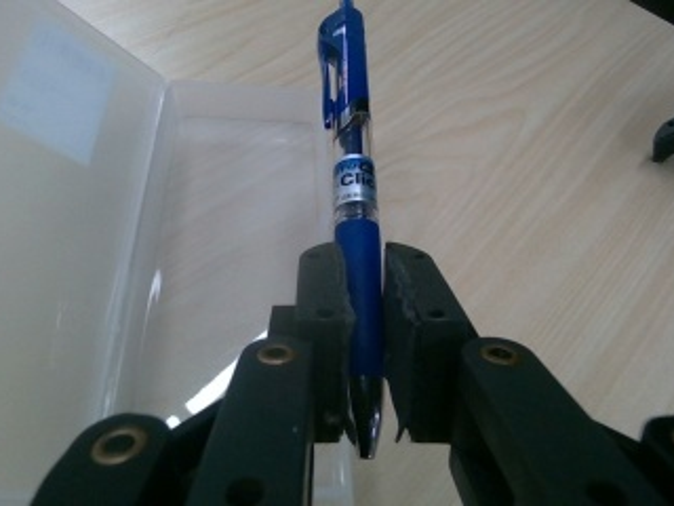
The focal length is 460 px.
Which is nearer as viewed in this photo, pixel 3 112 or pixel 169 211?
pixel 3 112

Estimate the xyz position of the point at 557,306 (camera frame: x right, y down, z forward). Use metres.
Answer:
(0.094, 0.023, 0.199)

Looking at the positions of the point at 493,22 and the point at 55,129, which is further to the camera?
the point at 493,22

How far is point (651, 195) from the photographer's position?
0.25 metres

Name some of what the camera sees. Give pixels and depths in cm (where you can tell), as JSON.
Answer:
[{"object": "clear plastic hinged pencil case", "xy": [30, 262]}, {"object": "light wooden table", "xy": [554, 159], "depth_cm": 24.9}, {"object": "clear mid-section", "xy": [352, 159]}]

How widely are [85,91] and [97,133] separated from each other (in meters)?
0.02

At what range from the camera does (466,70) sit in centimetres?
27.8

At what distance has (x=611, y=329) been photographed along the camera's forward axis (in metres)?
0.20

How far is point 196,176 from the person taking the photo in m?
0.20

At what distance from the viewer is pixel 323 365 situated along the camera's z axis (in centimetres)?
7.7

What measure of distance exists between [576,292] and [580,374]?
38 millimetres

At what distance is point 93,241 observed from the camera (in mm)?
160

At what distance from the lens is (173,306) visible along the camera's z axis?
0.17m

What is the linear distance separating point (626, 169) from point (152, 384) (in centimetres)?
25.8

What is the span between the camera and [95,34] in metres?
0.18

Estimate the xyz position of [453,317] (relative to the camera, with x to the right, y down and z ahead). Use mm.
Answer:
(19, 11, 76)

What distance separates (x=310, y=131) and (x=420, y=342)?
173 mm

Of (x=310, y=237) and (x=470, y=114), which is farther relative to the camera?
(x=470, y=114)
